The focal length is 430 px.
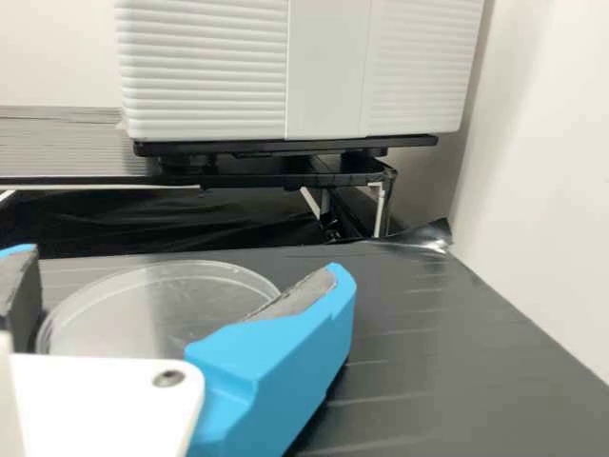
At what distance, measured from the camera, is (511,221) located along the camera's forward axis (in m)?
0.414

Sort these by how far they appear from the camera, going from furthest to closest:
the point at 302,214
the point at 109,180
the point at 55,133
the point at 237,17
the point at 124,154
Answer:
the point at 302,214
the point at 55,133
the point at 124,154
the point at 109,180
the point at 237,17

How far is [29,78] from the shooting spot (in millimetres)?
971

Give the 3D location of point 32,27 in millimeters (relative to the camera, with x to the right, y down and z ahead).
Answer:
(-592, -438, 934)

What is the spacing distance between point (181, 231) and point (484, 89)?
49.7 centimetres

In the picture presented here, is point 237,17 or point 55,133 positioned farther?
point 55,133

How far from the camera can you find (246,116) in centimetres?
35.5

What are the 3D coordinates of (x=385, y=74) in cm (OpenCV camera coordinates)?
(7.1, -13.4, 37.7)

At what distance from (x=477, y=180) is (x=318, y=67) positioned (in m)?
0.210

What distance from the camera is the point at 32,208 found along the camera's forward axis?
2.540 feet

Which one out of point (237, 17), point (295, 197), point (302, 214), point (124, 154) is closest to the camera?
point (237, 17)

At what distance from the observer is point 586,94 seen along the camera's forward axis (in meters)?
0.328

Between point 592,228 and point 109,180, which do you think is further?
point 109,180

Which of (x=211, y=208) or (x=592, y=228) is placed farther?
(x=211, y=208)

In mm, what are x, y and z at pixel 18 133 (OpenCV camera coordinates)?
(-387, -127, 583)

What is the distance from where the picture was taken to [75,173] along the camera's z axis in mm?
400

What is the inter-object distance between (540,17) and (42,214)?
2.542ft

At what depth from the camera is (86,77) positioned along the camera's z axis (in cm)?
99.3

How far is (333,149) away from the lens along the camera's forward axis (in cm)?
40.6

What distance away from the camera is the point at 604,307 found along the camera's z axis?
328 millimetres

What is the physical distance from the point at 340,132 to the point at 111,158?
25.3cm

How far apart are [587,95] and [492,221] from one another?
14.8cm

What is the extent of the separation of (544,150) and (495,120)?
0.065 m
